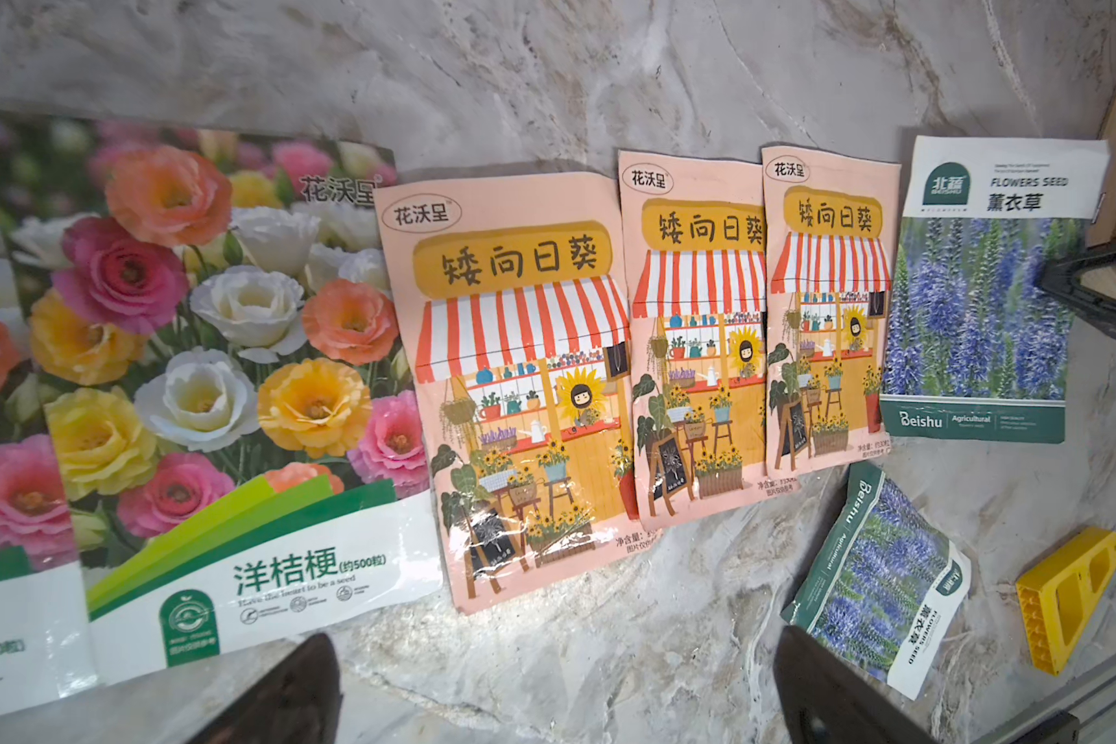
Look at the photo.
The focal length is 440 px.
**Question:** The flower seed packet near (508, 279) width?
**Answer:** around 9.8cm

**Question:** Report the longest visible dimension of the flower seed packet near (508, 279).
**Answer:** around 17.3cm

